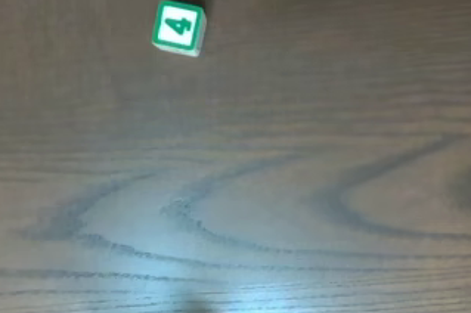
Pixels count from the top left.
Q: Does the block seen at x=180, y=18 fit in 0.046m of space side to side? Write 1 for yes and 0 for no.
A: 1
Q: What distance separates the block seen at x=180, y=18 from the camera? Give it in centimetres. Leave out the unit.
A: 31.6
